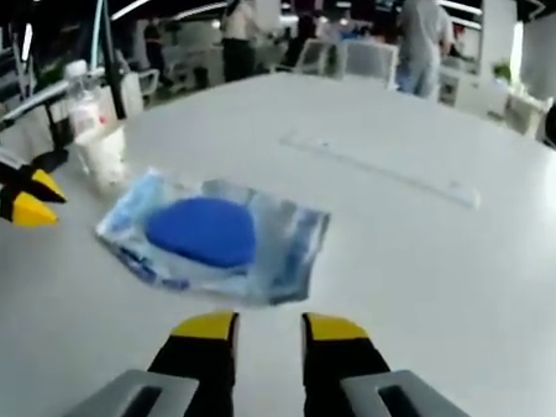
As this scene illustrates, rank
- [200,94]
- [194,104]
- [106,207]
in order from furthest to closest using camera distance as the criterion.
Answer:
[200,94]
[194,104]
[106,207]

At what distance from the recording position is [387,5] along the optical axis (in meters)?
2.186

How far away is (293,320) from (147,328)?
104mm

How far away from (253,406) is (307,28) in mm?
2972

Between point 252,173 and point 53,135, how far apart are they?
1646mm

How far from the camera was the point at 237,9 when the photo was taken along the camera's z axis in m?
2.622

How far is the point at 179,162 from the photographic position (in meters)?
0.351

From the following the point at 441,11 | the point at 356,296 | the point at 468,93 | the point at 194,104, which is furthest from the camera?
the point at 468,93

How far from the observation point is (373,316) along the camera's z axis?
166 mm

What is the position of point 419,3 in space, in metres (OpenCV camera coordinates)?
(1.283, -1.784, 1.515)

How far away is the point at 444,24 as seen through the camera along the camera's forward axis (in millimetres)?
1565

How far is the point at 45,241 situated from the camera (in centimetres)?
21.6

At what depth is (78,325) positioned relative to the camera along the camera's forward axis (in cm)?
14.7

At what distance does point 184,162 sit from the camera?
351 mm

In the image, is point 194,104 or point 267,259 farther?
point 194,104

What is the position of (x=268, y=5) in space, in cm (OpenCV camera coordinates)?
(-12.7, -383.1, 386.5)

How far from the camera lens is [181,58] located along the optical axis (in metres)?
3.837

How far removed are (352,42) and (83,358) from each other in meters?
2.247

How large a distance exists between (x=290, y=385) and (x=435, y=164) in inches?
13.94

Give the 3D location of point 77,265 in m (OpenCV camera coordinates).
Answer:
(-0.192, 0.058, 0.194)

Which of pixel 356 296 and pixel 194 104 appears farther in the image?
pixel 194 104

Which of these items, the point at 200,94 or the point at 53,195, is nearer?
the point at 53,195

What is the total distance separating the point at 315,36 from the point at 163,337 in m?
2.926
